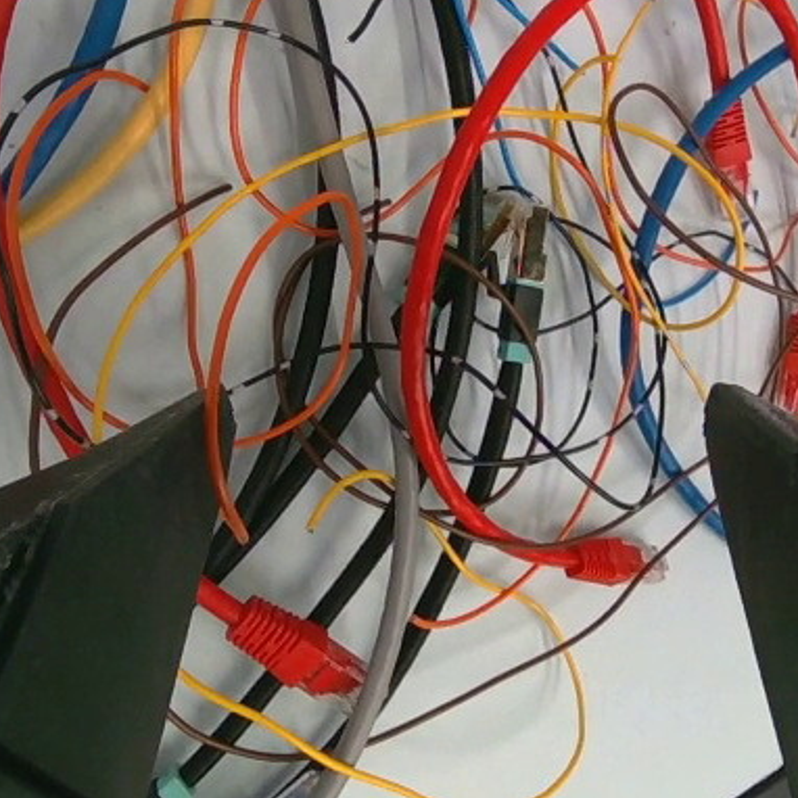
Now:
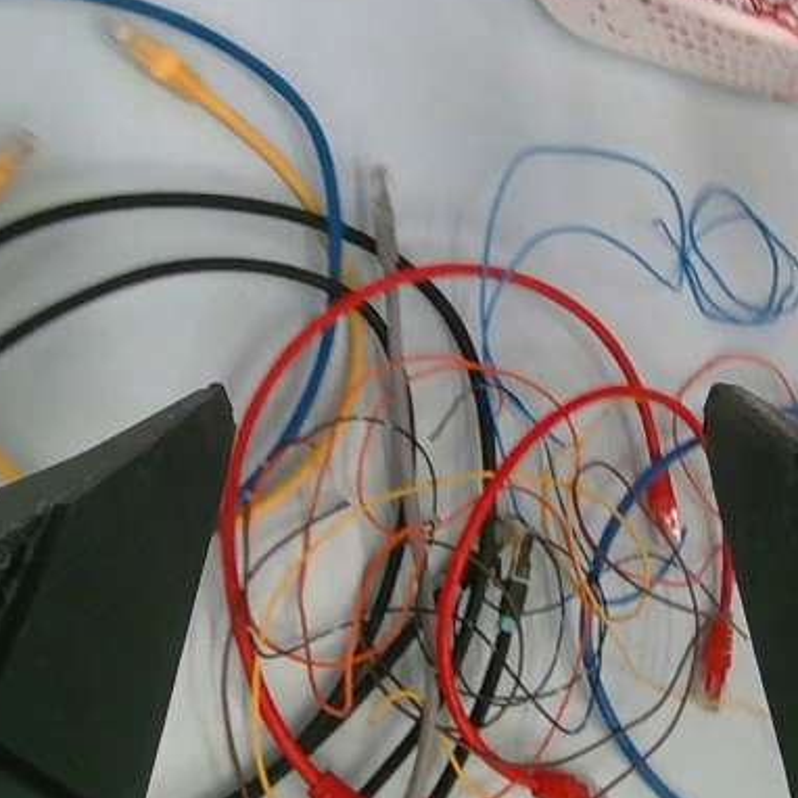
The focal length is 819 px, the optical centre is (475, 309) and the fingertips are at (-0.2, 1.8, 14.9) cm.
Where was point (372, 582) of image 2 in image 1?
[291, 311]
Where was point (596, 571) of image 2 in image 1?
[642, 257]
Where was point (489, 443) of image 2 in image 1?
[460, 63]
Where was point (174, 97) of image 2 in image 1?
out of view
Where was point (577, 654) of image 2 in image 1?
[620, 387]
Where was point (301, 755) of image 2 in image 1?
[210, 586]
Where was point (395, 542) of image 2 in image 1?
[320, 242]
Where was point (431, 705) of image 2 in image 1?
[407, 484]
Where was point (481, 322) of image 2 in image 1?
out of view
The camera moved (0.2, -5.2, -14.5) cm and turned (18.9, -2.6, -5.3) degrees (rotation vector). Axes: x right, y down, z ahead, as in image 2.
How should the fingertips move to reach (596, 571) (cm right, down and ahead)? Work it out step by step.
Same point in image 1: (642, 257)
Lens distortion: small
Corrected for the turn = (642, 257) rotated by (-18.9, 2.6, 5.3) degrees = (680, 552)
Disparity in x = 680 - 596 = 84 px
Pixels from centre = 680 - 475 = 205 px
Depth = (focal length · move right - pixels from centre · move ahead) / disparity = (819 · 0.2 - 205 · (-14.5)) / 84 = (163.8 - (-2972.5)) / 84 = 3136.3 / 84 = 37.3 cm
Right of the camera = (x - centre x) · depth / focal length = (596 - 475) · 37.3 / 819 = 5.5 cm
Down from the camera = (y - centre y) · depth / focal length = (571 - 309) · 37.3 / 819 = 11.9 cm
From the fingertips = (right, down, depth) - fingertips = (5.5, 11.9, 37.3) - (-0.2, 1.8, 14.9) = (5.7, 10.1, 22.4) cm
Is that point where the fingertips would close? no
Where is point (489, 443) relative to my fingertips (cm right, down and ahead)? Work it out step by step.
Same point in image 1: (460, 63)
Lens distortion: small
Corrected for the turn = (460, 63) rotated by (-18.9, 2.6, 5.3) degrees = (507, 341)
Disparity in y = 341 - 443 = -102 px
Pixels from centre = 341 - 309 = 32 px
Depth = (focal length · move down - pixels from centre · move ahead) / disparity = (819 · (-5.2) - 32 · (-14.5)) / (-102) = (-4258.8 - (-464)) / (-102) = -3794.8 / (-102) = 37.2 cm
Right of the camera = (x - centre x) · depth / focal length = (489 - 475) · 37.2 / 819 = 0.6 cm
Down from the camera = (y - centre y) · depth / focal length = (443 - 309) · 37.2 / 819 = 6.1 cm
From the fingertips = (right, down, depth) - fingertips = (0.6, 6.1, 37.2) - (-0.2, 1.8, 14.9) = (0.8, 4.3, 22.3) cm
Is that point where the fingertips would close? no
